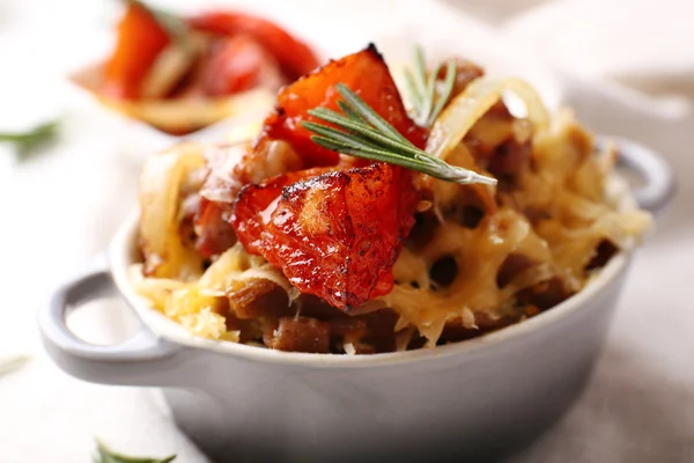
**Question:** What's the biggest dimension of the baked pasta at (x=379, y=220)?
**Answer:** Measured end to end, the baked pasta at (x=379, y=220) is approximately 4.1 in.

**Question:** Depth estimate for the sliced onion at (x=167, y=213), please.
**Answer:** The image puts the sliced onion at (x=167, y=213) at a depth of 11.8 in.

**Question:** What size is the rosemary sprig at (x=379, y=139) along its longest edge?
**Answer:** At full length, the rosemary sprig at (x=379, y=139) measures close to 1.5 in.

